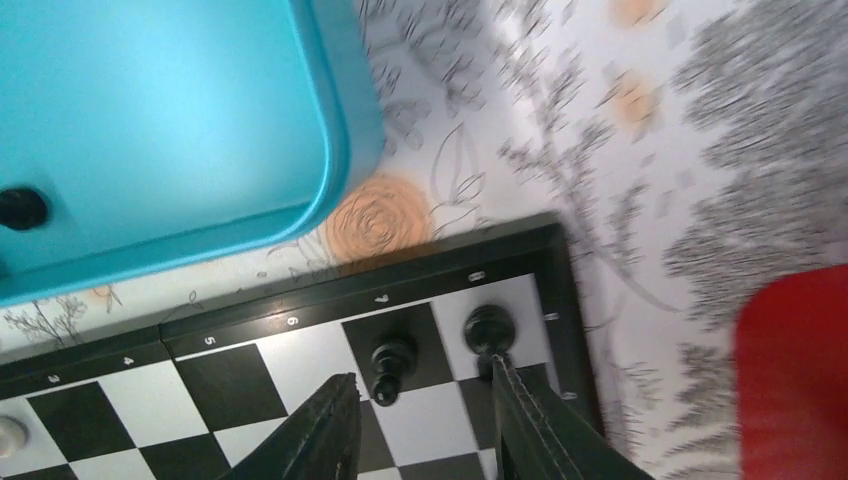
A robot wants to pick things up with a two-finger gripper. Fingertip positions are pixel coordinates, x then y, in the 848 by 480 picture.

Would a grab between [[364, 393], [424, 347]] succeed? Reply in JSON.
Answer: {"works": true}

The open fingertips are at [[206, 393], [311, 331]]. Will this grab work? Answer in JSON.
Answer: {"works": false, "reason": "misses"}

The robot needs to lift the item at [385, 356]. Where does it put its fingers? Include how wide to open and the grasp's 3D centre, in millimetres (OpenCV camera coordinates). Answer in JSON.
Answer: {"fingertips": [[333, 397], [452, 335]], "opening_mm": 48, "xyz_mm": [-12, 42, 144]}

